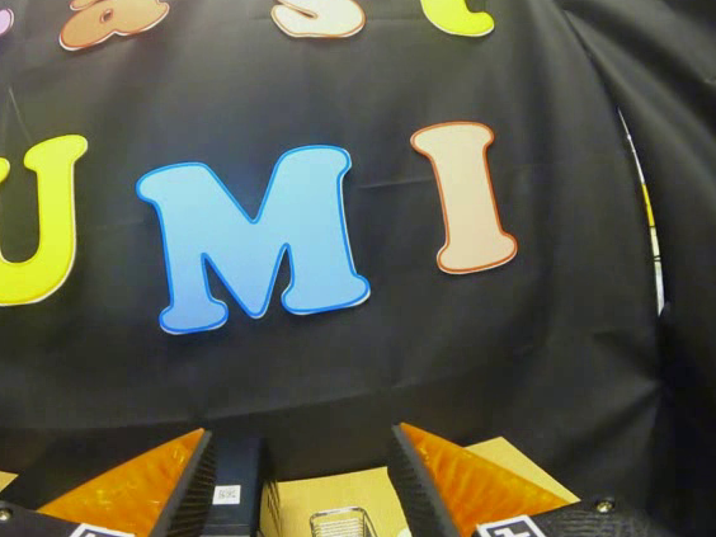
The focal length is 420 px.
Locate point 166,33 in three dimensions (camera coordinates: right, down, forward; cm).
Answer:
(-33.3, -50.0, 57.4)

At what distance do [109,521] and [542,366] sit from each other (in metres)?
0.827

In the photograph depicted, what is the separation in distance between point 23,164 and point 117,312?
356mm

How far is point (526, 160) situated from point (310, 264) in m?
0.498

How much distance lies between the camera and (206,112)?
604 millimetres

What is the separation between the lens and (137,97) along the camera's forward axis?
22.28 inches

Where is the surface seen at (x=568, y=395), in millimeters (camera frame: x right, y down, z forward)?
(449, 295, 733)

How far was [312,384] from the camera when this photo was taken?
0.654 meters

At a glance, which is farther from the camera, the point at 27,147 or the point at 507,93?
the point at 507,93

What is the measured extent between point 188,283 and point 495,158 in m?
0.622

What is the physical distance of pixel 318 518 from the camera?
0.456m

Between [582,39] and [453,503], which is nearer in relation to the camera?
[453,503]

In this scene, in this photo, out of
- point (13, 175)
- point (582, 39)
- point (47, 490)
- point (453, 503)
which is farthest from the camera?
point (582, 39)

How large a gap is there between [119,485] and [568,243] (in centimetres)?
84.6

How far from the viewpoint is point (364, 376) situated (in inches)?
26.56

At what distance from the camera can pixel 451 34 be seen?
2.402ft

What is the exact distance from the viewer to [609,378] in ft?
2.371

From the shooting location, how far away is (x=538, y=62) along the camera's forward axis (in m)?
0.752

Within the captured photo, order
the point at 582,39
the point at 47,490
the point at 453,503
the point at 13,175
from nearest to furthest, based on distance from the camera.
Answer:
1. the point at 453,503
2. the point at 47,490
3. the point at 13,175
4. the point at 582,39

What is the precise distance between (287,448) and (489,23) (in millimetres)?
1092

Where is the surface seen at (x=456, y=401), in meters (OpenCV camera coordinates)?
(0.191, 0.279, 0.711)

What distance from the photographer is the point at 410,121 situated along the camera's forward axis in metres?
0.705
